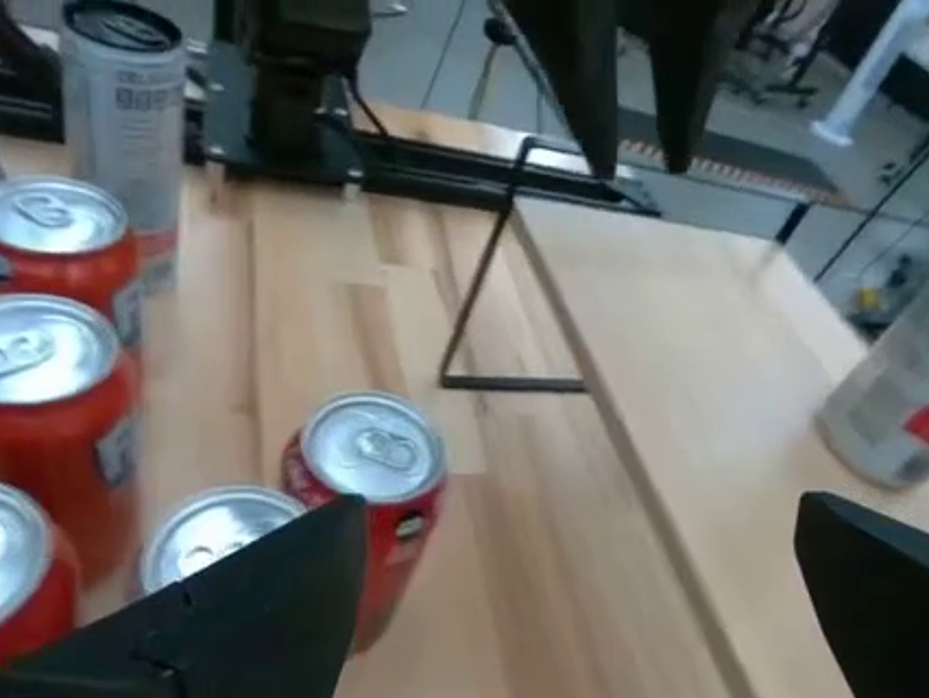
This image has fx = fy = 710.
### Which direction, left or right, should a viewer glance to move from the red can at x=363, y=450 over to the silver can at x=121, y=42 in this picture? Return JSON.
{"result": "left"}

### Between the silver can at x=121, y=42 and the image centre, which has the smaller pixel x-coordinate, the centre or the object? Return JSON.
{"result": "the object"}

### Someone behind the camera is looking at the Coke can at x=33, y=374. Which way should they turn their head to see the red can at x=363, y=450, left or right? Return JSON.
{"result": "right"}

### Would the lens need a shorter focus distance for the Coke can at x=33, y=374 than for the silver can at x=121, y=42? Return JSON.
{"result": "yes"}

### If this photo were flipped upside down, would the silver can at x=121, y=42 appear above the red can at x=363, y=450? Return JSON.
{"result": "no"}

